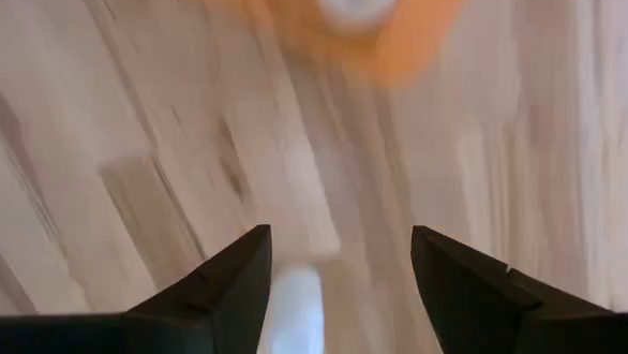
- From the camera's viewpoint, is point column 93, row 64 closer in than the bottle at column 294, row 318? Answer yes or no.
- yes
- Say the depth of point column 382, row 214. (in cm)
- roughly 22.5 cm
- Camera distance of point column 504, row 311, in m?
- roughly 0.062 m
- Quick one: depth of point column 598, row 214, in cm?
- roughly 23.1 cm
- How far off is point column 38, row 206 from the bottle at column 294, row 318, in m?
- roughly 0.180 m
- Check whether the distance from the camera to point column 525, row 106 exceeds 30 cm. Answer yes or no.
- no
